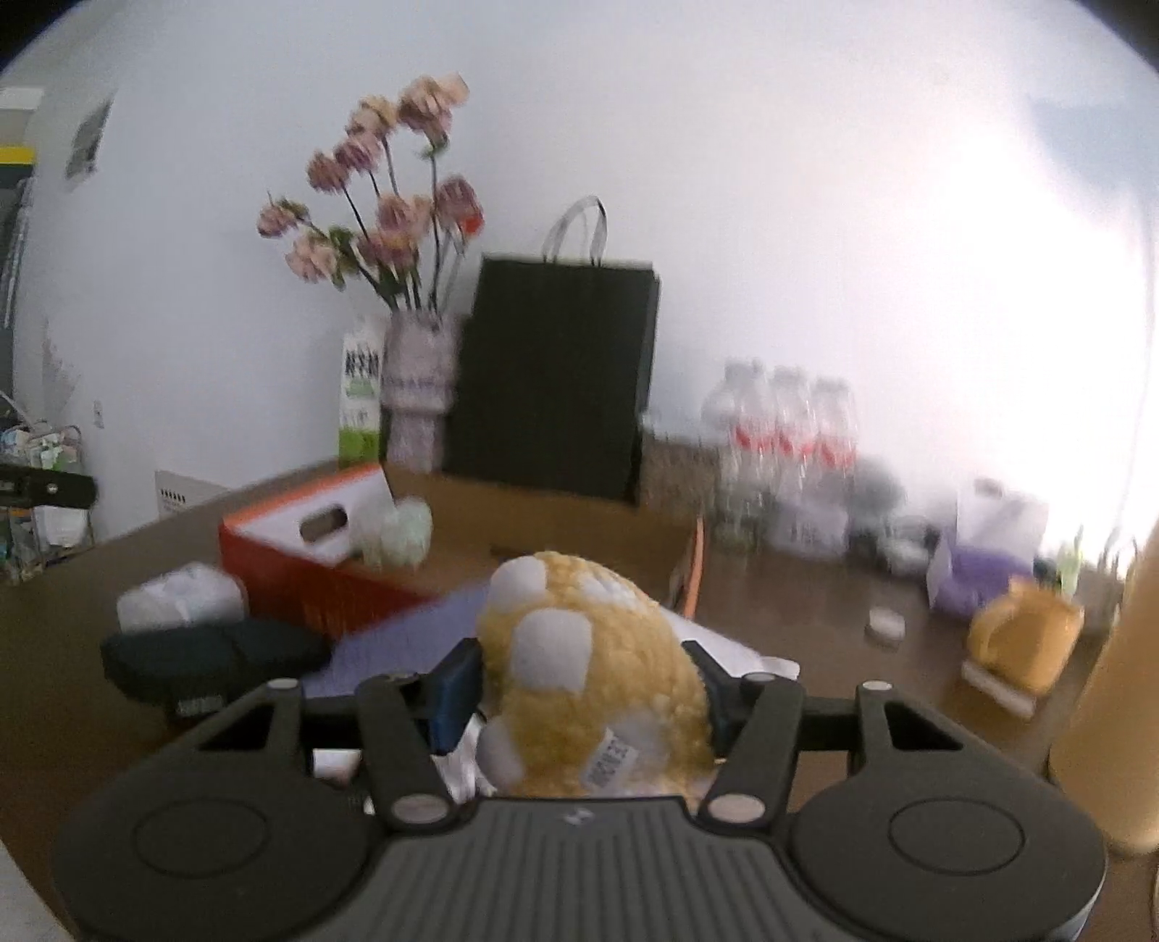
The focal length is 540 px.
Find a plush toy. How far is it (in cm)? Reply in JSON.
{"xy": [593, 701], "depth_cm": 10.1}
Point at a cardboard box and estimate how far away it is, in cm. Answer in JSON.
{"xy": [295, 554], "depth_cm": 32.0}
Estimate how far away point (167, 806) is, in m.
0.044
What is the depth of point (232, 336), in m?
0.952
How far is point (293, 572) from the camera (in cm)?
32.7
